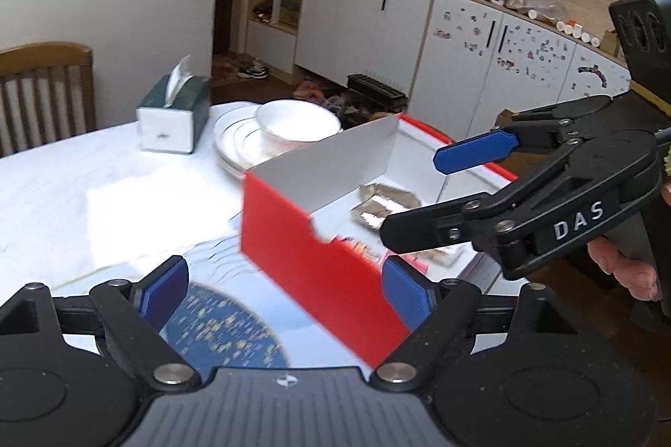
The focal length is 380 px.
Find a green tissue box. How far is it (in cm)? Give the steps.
Pixel: (173, 112)
Endpoints: (170, 153), (176, 64)
Apparent size = sqrt((176 - 170)**2 + (153 - 64)**2) = 89 px
Actual size ~ 13.4 cm
Distance from the camera = focal length * actual size / apparent size = 380 * 13.4 / 89 = 57.2 cm
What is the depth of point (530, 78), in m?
1.535
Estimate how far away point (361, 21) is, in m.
2.203
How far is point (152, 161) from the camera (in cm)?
53.8
